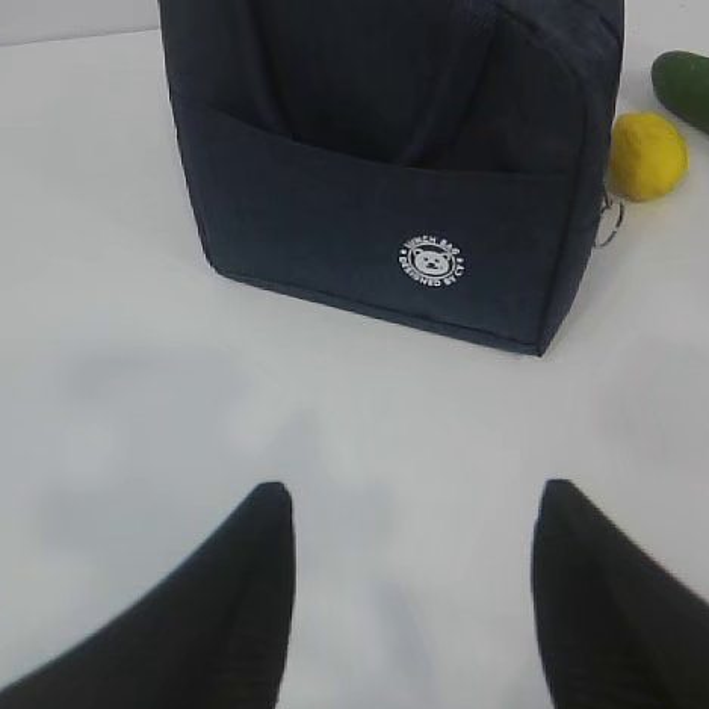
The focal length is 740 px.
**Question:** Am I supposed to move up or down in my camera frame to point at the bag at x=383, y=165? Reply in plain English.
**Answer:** Go up to aim at the bag at x=383, y=165.

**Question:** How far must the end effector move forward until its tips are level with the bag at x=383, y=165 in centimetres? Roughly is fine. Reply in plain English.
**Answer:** The bag at x=383, y=165 is 26 cm ahead.

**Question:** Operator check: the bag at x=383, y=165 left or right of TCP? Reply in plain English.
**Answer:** Left, as far as I can tell.

